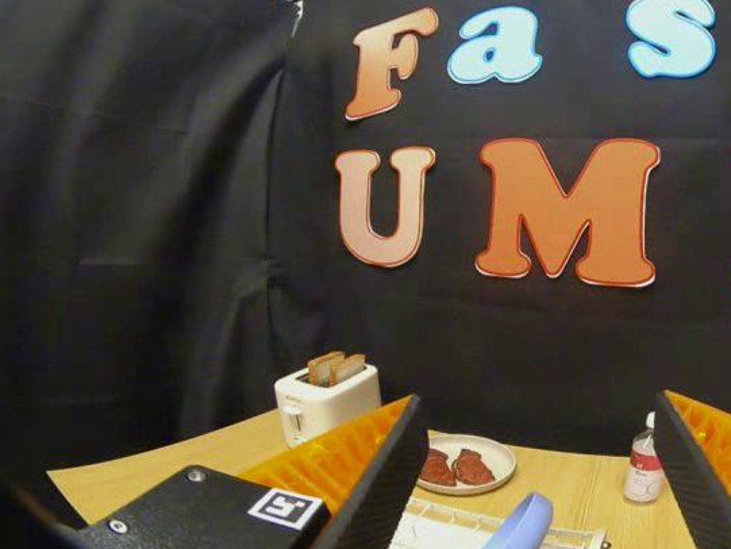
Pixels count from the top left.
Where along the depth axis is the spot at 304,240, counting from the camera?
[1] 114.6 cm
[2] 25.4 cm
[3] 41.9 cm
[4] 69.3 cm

1

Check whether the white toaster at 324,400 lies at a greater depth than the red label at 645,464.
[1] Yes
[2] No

1

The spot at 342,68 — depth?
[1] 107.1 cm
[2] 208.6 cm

1

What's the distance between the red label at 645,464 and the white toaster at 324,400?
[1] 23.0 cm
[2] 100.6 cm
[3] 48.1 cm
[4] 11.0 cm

3

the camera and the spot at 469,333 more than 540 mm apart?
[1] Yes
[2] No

1

